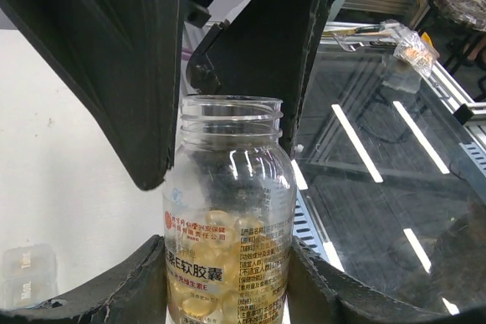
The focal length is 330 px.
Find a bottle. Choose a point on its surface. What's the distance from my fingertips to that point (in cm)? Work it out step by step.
Where the fingertips would meet: at (229, 244), depth ≈ 14.9 cm
Bottle: at (229, 252), depth ≈ 10.8 cm
Forward = object depth - fingertip depth = 10.8 - 14.9 = -4.1 cm
Right of the fingertips ≈ 0.0 cm
Down from the fingertips ≈ -0.2 cm
Total distance = √(forward² + right² + down²) = √((-4.1)² + 0.0² + (-0.2)²) = 4.1 cm
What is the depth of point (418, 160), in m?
0.506
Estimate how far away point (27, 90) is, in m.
0.430
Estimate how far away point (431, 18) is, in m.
1.448
